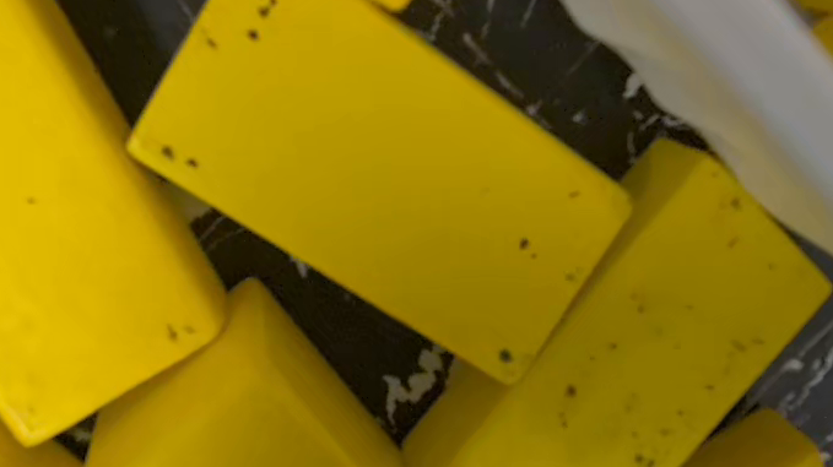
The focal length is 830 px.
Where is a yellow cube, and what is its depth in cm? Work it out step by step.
Pixel: (464, 226)
Edges: (187, 34), (582, 283)
Apparent size = √((582 - 187)² + (283 - 34)²) = 467 px
Real size ≈ 5.9 cm
Depth = focal length · real size / apparent size = 830 · 5.9 / 467 = 10.5 cm
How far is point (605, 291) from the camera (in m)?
0.11
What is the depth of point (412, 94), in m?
0.10
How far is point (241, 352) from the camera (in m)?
0.10
